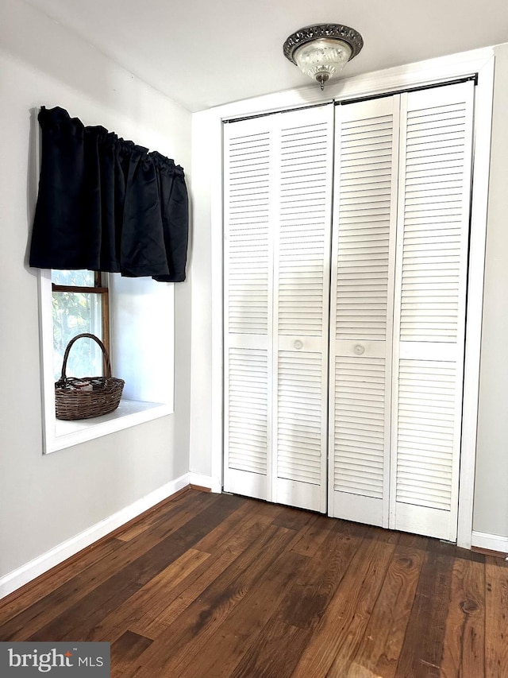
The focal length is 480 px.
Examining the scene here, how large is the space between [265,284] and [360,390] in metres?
0.79

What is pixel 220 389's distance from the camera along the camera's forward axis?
289cm

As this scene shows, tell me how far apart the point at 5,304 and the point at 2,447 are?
56cm

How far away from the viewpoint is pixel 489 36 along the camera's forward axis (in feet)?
6.70

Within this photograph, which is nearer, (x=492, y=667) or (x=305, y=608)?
(x=492, y=667)

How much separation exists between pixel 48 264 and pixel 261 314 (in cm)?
121

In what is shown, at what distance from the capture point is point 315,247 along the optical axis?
2564 mm

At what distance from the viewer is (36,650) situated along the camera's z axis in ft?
5.27

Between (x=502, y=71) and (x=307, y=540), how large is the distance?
2367 millimetres

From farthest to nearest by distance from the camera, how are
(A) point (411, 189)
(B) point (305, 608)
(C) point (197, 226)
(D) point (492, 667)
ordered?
1. (C) point (197, 226)
2. (A) point (411, 189)
3. (B) point (305, 608)
4. (D) point (492, 667)

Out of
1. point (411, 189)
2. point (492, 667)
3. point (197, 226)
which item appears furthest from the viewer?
point (197, 226)

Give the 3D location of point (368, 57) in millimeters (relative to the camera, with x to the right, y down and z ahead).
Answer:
(537, -1317, 2229)

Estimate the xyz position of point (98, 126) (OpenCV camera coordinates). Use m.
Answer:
(-0.70, -0.95, 2.13)

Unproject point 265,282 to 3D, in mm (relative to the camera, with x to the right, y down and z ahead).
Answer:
(66, -322, 2719)

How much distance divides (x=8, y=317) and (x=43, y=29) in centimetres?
118

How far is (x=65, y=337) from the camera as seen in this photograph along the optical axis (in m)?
2.68

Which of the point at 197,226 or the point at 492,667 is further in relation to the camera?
the point at 197,226

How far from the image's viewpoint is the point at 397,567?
7.04 feet

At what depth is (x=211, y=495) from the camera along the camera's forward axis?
290 centimetres

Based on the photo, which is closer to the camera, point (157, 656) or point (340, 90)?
point (157, 656)

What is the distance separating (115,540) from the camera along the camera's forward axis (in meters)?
2.36

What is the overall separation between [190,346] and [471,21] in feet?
6.95

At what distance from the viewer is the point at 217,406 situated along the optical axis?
290cm
